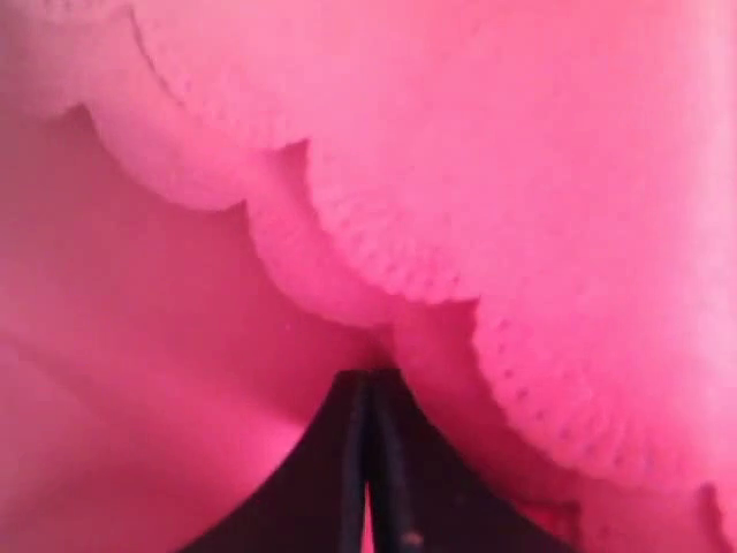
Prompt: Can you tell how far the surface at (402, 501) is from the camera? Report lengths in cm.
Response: Close to 7.1 centimetres.

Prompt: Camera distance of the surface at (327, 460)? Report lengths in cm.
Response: That's 8.1 centimetres.

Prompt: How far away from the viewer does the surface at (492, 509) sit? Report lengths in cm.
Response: It's about 7.0 centimetres away.

